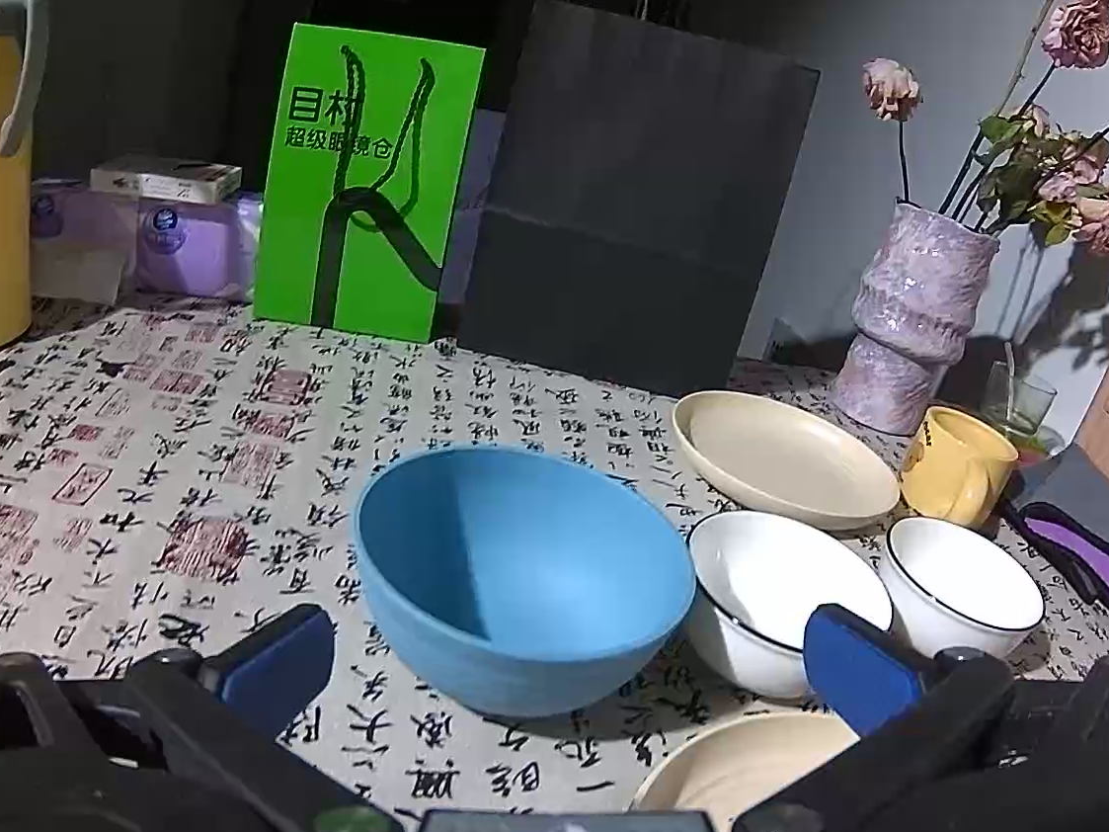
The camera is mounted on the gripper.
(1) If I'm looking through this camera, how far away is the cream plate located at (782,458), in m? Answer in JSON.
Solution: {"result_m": 0.647}
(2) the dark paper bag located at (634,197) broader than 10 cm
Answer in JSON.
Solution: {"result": true}
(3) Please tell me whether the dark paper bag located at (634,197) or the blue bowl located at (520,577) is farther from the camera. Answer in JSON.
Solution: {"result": "dark paper bag"}
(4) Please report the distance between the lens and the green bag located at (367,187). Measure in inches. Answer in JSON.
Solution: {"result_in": 24.8}
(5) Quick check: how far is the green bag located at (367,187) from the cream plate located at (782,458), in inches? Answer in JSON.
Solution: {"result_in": 17.7}
